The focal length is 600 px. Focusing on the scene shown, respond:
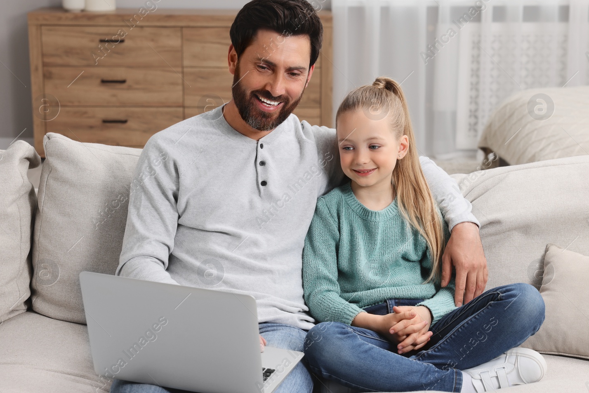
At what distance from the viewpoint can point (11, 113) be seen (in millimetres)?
3999

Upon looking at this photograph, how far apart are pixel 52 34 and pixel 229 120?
8.45 feet

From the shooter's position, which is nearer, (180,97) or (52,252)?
(52,252)

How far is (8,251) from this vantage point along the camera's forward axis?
4.35 ft

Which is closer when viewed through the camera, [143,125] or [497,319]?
[497,319]

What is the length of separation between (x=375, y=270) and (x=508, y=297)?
292 mm

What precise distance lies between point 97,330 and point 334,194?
62 centimetres

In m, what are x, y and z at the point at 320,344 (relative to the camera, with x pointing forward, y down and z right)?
(1.16, 0.28, 0.05)

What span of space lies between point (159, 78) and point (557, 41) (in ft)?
8.20

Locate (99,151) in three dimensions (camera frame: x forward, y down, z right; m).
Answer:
(1.43, -0.11, -0.46)

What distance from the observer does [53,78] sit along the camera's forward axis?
355cm

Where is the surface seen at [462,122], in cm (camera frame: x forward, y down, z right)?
(398, -49, 111)

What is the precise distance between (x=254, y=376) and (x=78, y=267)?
591 mm

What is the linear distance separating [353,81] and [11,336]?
299 centimetres

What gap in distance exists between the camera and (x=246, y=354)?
95 centimetres

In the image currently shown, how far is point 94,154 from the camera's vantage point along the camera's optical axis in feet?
4.63

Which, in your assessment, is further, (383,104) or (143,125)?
(143,125)

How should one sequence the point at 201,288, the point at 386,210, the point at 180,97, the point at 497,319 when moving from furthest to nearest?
the point at 180,97, the point at 386,210, the point at 497,319, the point at 201,288

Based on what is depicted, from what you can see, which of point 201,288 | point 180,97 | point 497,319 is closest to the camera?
point 201,288

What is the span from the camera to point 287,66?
1309 millimetres

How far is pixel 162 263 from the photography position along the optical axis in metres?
1.25

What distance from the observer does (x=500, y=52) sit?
3849mm

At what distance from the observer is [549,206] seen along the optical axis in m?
1.39
